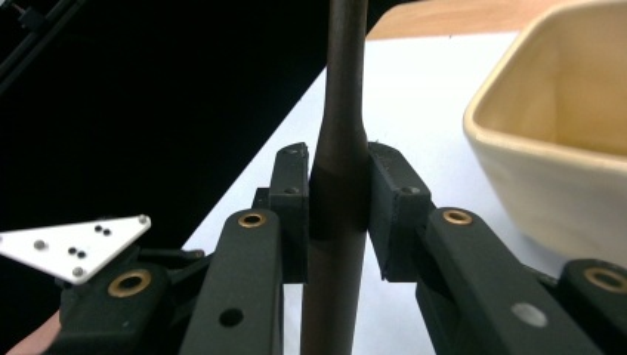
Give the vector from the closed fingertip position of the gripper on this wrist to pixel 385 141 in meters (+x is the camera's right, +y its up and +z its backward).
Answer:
(0.068, 0.045, -0.229)

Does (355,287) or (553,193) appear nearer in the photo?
(355,287)

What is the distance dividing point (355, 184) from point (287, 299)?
241 millimetres

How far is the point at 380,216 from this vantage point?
0.289 feet

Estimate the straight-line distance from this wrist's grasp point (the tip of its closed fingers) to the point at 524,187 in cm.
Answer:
9.0

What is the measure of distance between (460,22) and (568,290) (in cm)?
41.6

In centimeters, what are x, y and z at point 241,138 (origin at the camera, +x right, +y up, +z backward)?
(-26.7, 14.6, -120.9)

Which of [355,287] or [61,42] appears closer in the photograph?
[355,287]

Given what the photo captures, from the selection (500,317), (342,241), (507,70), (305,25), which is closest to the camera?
(500,317)

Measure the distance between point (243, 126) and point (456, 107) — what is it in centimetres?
98.2

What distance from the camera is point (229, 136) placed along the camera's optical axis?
1184mm

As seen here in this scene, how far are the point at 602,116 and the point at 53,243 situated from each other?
0.343 meters

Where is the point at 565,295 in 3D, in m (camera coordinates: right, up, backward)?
(0.048, -0.022, -0.061)

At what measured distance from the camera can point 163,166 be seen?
1087mm

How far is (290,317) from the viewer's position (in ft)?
0.950

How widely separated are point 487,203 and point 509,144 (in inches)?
5.00

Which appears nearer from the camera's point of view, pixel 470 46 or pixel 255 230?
pixel 255 230

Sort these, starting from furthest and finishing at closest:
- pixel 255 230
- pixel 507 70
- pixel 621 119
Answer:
1. pixel 621 119
2. pixel 507 70
3. pixel 255 230

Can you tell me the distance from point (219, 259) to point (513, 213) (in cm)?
17.4

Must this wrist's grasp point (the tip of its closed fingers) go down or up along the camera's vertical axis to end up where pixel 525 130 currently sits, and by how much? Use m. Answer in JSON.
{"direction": "up", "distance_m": 0.032}

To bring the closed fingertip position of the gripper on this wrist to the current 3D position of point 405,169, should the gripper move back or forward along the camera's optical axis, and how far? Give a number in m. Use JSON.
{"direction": "back", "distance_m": 0.023}

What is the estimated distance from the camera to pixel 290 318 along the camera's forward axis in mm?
288

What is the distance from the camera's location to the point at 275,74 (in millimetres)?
1197

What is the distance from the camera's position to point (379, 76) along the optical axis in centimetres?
41.7

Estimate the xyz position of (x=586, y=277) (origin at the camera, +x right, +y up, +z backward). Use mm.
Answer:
(52, -19, -60)

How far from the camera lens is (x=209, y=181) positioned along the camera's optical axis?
119.4cm

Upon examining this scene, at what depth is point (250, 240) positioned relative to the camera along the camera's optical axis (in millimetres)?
68
